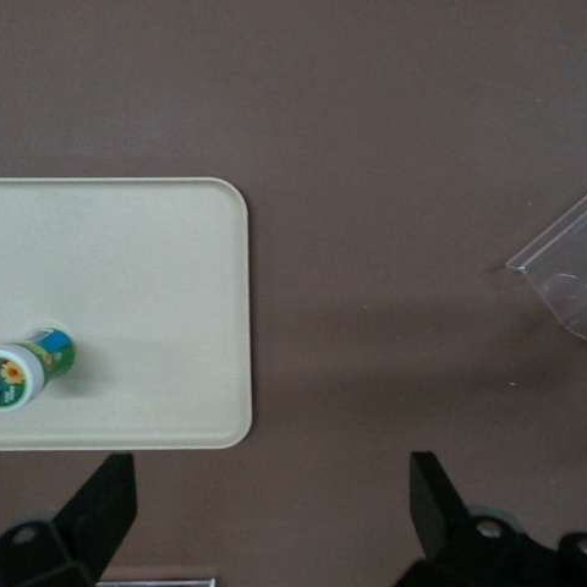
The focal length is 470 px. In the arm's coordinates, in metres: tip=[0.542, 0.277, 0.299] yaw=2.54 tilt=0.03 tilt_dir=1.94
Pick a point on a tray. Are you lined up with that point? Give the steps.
Tray: pixel (151, 268)
Spot straight below the gripper: (286, 301)
Error right in the image ≈ -0.129 m
Error up in the image ≈ 0.036 m
Image right, in the arm's axes = (cos(yaw), sin(yaw)) = (cos(2.54), sin(2.54)) = (-0.824, 0.566)
Image up, in the arm's axes = (-sin(yaw), cos(yaw)) = (-0.566, -0.824)
Move = error right × image right + error up × image up = -0.129 × (-0.824, 0.566) + 0.036 × (-0.566, -0.824) = (0.086, -0.103) m
Goal = tip + move = (0.542, 0.277) + (0.086, -0.103) = (0.628, 0.174) m
Length of the move = √(0.086² + (-0.103)²) = 0.134 m
Lined up (within 0.02 m)? 0.134 ≥ 0.02, so no
